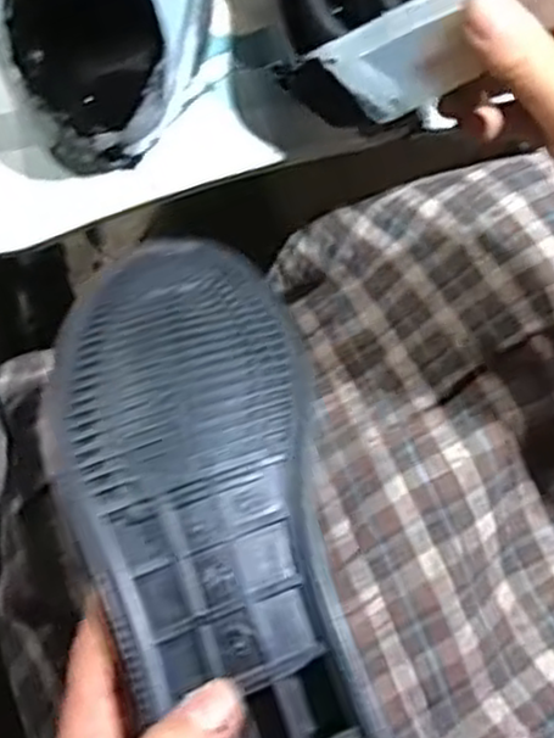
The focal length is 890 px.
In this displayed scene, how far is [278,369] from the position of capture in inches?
14.22

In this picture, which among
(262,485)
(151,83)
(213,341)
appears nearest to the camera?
(262,485)

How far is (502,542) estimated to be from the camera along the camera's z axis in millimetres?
412

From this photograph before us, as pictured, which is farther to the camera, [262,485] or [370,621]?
[370,621]

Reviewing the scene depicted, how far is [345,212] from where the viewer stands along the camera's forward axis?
0.528m

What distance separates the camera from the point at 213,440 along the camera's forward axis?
34.5 cm

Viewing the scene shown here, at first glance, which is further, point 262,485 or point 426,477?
point 426,477

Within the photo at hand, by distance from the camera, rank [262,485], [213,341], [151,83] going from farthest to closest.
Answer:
[151,83], [213,341], [262,485]

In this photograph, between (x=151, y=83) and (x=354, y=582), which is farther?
(x=151, y=83)

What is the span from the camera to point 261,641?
1.023 feet

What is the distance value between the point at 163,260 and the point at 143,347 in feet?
0.183

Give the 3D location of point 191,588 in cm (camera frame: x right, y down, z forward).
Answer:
(-2.9, 7.5, 31.8)

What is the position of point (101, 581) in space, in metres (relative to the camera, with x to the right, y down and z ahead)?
(-0.060, 0.072, 0.315)

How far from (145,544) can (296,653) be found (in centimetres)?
6.4

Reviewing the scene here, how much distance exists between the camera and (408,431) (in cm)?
42.4

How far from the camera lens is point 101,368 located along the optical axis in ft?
1.191

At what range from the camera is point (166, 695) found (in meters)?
0.304

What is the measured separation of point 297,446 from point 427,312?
139 mm

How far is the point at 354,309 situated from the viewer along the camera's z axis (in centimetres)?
47.7

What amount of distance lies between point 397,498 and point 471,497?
0.108 feet

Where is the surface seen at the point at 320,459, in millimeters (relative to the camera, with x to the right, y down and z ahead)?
(21, 43, 433)

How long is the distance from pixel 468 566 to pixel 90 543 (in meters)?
0.173

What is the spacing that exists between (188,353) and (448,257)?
16.1 centimetres
